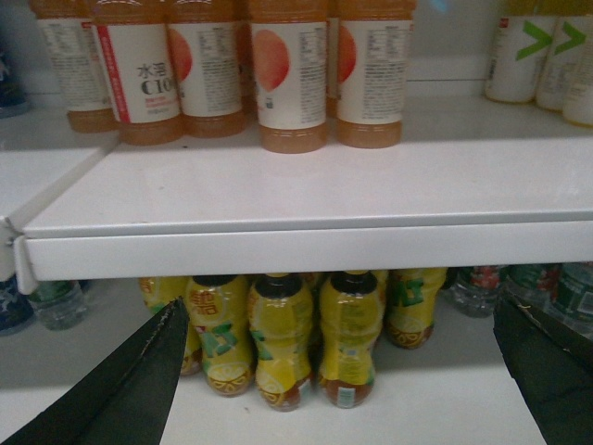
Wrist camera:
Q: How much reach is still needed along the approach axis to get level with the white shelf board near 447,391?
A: 21.4 centimeters
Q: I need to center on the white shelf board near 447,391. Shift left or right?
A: right
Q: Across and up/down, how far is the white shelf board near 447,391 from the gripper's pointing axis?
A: right: 17.0 centimeters and down: 33.1 centimeters
